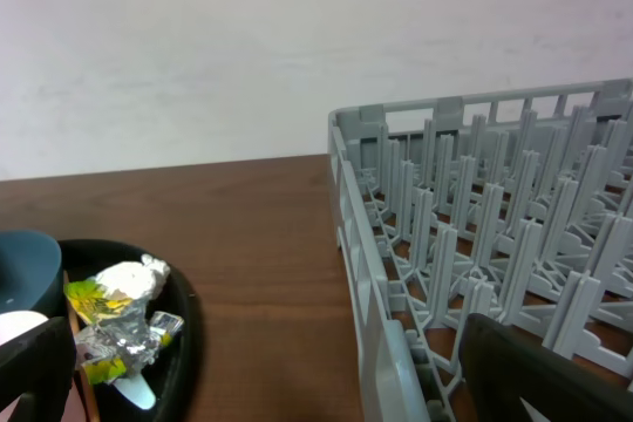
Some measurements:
the light blue bowl located at (16, 256) L/R: left
the light blue bowl located at (16, 256) distance from lens (m): 0.403
